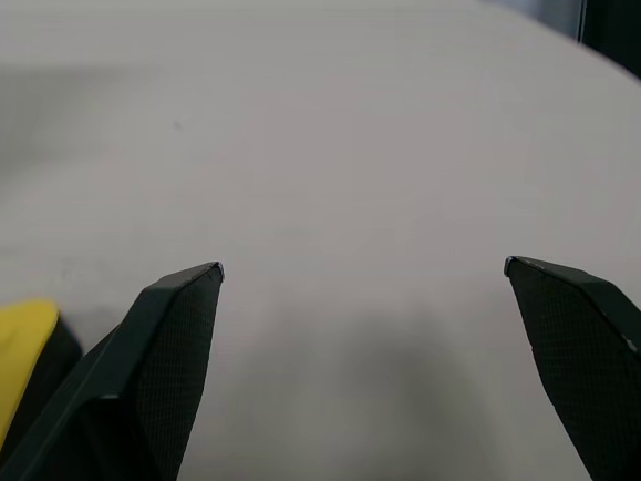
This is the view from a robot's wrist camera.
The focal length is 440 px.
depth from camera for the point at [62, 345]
Maybe 12.4cm.
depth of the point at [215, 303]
Roughly 9.9cm.
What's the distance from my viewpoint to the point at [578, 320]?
About 7.6cm.
